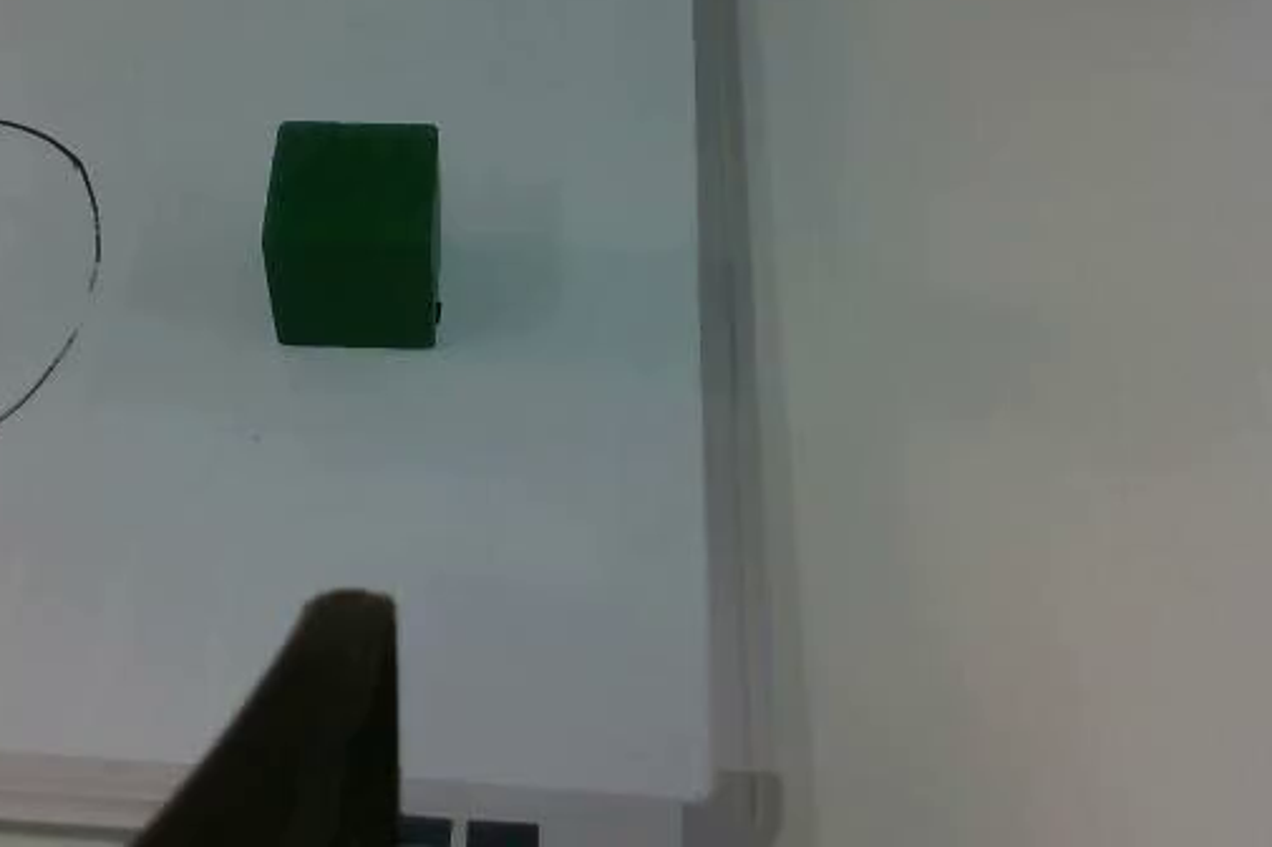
To push the whiteboard at <81, 581> off the farther of the photo's left and right edges, which side of it do I poke, right or left?
Answer:
left
Which direction of camera yaw, right or left, would bring the green cube at <351, 210> closer to the middle of the image?
Answer:
left
